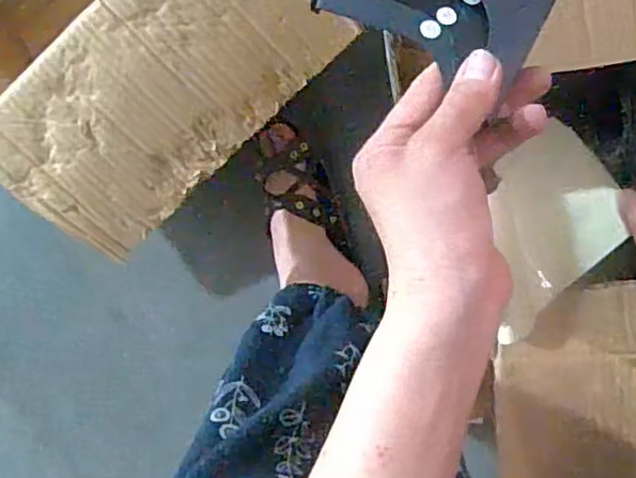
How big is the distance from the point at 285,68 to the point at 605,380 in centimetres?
37.5

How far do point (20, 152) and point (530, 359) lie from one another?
0.461 meters

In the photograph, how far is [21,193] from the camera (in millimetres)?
562

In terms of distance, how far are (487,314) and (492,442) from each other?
30.7 centimetres

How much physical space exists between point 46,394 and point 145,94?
0.548m

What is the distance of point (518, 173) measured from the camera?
56.3 cm

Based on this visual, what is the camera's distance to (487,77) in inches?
11.80

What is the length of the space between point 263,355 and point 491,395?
19.5 centimetres

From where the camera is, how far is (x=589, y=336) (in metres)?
0.534

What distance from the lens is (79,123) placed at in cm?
54.6

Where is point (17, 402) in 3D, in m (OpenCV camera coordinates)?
(-0.408, 0.221, 0.918)

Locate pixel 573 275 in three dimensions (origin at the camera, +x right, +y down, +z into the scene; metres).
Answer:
(0.216, 0.030, 0.534)

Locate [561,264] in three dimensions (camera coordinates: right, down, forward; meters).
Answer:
(0.208, 0.021, 0.540)

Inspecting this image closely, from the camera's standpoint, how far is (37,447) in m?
0.927

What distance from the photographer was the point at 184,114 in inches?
21.78

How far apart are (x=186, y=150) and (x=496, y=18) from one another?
322 millimetres

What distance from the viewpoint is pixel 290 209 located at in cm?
71.2

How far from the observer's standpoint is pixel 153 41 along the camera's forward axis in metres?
0.524
